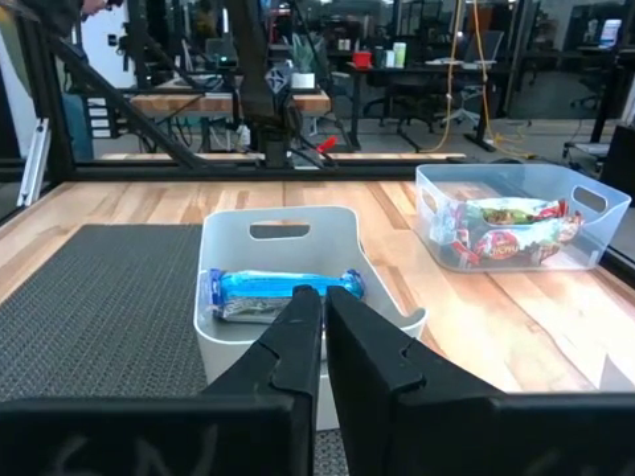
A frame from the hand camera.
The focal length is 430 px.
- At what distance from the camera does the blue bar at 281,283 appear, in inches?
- 14.6 inches
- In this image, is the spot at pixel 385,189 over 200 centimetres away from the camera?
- nope
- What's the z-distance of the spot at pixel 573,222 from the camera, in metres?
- 0.464 metres
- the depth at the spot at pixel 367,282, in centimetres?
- 37.3 centimetres
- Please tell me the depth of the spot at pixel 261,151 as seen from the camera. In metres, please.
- 0.762 metres
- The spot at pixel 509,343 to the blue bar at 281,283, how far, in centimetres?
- 19.6 centimetres
